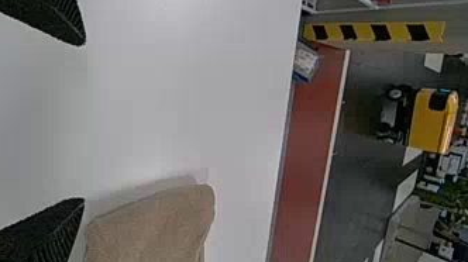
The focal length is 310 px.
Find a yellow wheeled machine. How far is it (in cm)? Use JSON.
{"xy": [417, 116], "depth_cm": 369.4}
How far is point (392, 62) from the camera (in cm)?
387.9
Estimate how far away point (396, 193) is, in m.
5.703
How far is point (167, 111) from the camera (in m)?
0.355
